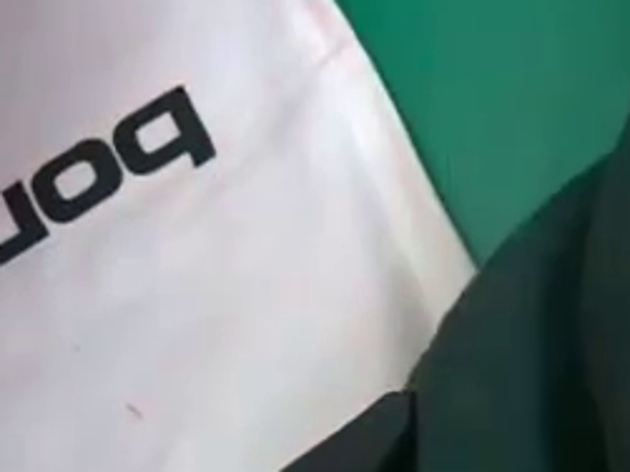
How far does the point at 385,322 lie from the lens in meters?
0.221

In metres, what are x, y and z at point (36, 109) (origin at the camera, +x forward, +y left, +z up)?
(0.277, 0.086, 0.040)

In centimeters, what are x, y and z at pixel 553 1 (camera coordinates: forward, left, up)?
(23.0, -6.9, 6.7)

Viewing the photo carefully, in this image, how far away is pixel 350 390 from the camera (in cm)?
21.9

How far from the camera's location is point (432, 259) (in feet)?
0.724

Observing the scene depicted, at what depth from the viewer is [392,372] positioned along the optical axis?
21.7cm

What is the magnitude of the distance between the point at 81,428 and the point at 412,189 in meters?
0.117

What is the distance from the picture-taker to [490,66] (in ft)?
0.758

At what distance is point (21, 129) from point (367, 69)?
0.374 feet

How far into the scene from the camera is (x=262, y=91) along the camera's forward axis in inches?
9.93

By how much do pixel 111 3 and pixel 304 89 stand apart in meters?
0.075

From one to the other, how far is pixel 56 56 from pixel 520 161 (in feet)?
0.508

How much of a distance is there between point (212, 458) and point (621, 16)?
0.551 ft

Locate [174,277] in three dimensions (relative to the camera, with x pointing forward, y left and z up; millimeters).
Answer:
(246, 40, -12)

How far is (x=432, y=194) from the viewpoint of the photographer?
0.741 feet

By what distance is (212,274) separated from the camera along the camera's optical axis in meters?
0.242

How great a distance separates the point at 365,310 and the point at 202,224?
5.7cm

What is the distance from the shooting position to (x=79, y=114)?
0.272 m
